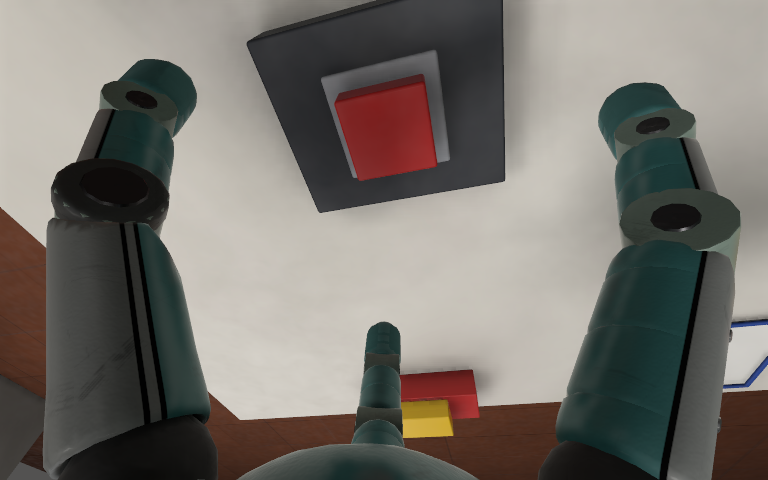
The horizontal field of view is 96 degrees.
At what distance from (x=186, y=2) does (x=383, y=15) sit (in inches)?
4.98

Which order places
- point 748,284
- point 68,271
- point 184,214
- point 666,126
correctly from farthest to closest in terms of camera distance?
point 748,284 → point 184,214 → point 666,126 → point 68,271

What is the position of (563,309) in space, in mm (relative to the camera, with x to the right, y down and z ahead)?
(198, 76, 382)

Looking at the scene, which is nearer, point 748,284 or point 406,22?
point 406,22

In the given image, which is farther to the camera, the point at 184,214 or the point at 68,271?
the point at 184,214

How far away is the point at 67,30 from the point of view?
0.227 m

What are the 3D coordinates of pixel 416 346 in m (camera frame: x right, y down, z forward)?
(0.041, 0.135, 0.441)

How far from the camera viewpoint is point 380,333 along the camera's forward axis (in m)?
0.177

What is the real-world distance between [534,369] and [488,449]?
255.3 cm

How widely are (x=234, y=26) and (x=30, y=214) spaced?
0.286 metres

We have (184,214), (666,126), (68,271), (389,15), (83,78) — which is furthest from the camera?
(184,214)

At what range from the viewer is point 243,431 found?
2.540 meters

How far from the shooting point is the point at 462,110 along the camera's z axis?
218mm

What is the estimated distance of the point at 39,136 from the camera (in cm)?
27.6

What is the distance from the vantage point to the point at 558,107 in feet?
0.799

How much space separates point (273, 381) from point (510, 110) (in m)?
0.479

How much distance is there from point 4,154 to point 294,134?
261 mm

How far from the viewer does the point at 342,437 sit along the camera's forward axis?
252.7 cm

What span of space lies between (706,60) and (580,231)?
0.143 meters

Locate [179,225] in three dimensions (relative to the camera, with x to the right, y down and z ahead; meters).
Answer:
(-0.194, -0.014, 0.329)

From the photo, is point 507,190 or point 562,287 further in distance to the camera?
point 562,287

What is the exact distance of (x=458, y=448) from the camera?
2.559 m

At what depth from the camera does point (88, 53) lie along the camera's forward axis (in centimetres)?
23.5
